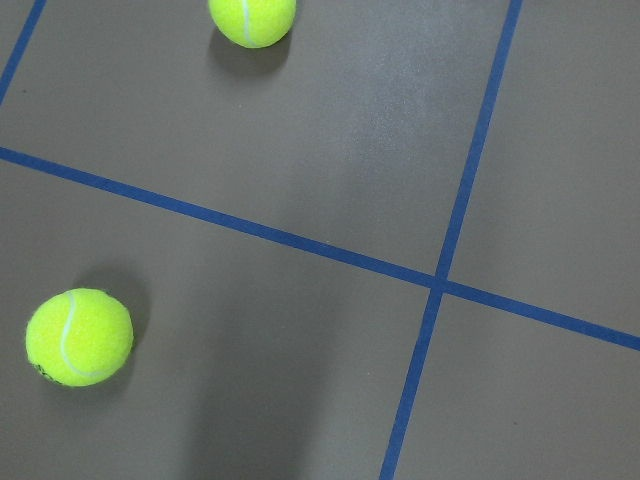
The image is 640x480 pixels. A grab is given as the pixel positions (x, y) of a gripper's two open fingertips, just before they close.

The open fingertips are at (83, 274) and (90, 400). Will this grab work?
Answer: Yes

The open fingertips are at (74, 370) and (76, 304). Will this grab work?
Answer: No

